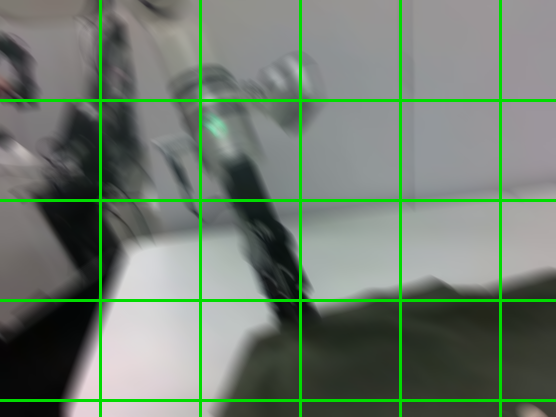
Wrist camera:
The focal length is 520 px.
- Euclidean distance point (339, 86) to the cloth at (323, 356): 467 millimetres.
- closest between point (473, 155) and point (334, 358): Point (334, 358).
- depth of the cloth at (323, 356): 435 millimetres.
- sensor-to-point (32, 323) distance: 573 millimetres.
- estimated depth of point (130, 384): 436 millimetres.
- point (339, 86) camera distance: 784 millimetres.
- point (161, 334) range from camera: 509 millimetres.
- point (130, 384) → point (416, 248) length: 377 millimetres.
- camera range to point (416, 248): 656 millimetres.
